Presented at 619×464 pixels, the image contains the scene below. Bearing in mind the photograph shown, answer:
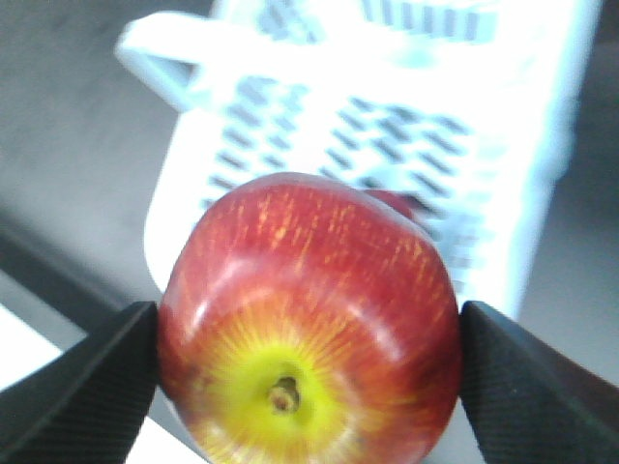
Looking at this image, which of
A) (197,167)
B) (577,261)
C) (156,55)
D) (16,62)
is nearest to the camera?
(156,55)

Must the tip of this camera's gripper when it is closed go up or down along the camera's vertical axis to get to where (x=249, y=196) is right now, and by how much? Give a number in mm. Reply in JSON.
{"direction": "up", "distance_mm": 36}

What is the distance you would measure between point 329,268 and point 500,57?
36.8cm

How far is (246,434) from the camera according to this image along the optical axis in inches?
4.18

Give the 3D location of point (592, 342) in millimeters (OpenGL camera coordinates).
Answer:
(216, -94, -368)

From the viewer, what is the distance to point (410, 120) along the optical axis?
42.2 cm

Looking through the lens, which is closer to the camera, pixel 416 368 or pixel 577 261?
pixel 416 368

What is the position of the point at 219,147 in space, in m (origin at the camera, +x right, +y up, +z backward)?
(-0.060, 0.048, -0.312)

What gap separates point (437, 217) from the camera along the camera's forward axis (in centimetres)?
40.5

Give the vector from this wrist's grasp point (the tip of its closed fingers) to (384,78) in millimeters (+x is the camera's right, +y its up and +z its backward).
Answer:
(36, 98, -109)

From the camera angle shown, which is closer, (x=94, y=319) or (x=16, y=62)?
(x=94, y=319)

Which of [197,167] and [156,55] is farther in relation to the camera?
[197,167]

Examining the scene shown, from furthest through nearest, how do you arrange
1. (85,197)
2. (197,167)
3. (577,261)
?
(85,197), (577,261), (197,167)

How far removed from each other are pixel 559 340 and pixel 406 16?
0.957ft

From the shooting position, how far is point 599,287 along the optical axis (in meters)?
0.372

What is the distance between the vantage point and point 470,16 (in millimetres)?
378

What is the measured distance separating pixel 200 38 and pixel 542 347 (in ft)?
0.759

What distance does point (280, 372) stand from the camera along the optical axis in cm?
10.3

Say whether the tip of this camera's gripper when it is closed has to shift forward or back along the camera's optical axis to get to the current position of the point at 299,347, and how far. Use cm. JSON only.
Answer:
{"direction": "back", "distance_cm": 2.2}

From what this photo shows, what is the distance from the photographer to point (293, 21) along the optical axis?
356 millimetres

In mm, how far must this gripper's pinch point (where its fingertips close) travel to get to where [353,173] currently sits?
318

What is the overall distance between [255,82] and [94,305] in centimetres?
26.0

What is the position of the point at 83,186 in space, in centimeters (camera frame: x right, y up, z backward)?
(-23.5, 3.5, -49.6)

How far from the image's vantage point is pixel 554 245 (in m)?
0.383

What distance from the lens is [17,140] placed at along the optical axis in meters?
0.524

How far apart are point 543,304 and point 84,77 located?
1.639ft

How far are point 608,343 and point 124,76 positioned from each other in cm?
50.9
